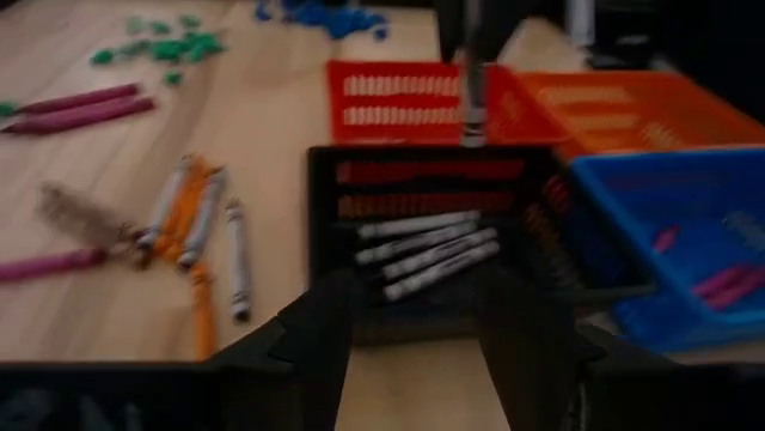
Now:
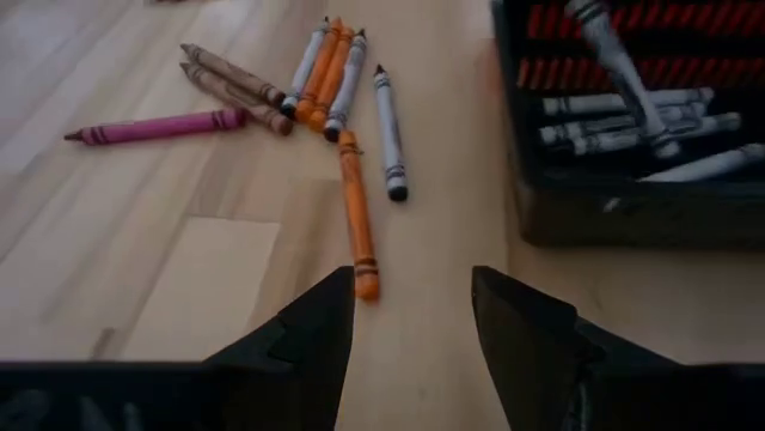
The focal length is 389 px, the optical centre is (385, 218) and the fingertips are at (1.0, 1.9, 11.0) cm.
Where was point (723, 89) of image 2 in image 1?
[485, 210]
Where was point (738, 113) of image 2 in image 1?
[495, 230]
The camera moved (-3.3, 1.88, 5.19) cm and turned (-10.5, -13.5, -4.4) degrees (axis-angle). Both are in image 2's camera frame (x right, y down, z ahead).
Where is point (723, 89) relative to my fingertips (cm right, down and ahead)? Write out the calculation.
Same point in image 1: (485, 210)
Lens distortion: small
Corrected for the turn = (485, 210) rotated by (10.5, 13.5, 4.4) degrees = (598, 146)
Disparity in x = 598 - 723 = -125 px
Pixels from centre = 598 - 385 = 213 px
Depth = (focal length × move right - pixels from centre × move ahead) / disparity = (389 × (-3.3) - 213 × 5.19) / (-125) = (-1283.7 - 1105.47) / (-125) = -2389.17 / (-125) = 19.1 cm
Right of the camera ≈ 16.9 cm
Down from the camera ≈ -6.5 cm
Offset = (right, down, depth) - fingertips = (16.9, -6.5, 19.1) - (1.0, 1.9, 11.0) = (15.9, -8.4, 8.1) cm
If I closed now, would that point be between the fingertips? no
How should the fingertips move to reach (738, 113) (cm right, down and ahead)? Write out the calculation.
Same point in image 1: (495, 230)
Lens distortion: small
Corrected for the turn = (495, 230) rotated by (10.5, 13.5, 4.4) degrees = (607, 169)
Disparity in x = 607 - 738 = -131 px
Pixels from centre = 607 - 385 = 222 px
Depth = (focal length × move right - pixels from centre × move ahead) / disparity = (389 × (-3.3) - 222 × 5.19) / (-131) = (-1283.7 - 1152.18) / (-131) = -2435.88 / (-131) = 18.6 cm
Right of the camera ≈ 17.1 cm
Down from the camera ≈ -5.1 cm
Offset = (right, down, depth) - fingertips = (17.1, -5.1, 18.6) - (1.0, 1.9, 11.0) = (16.1, -7.0, 7.6) cm
If I closed now, would that point be between the fingertips? no
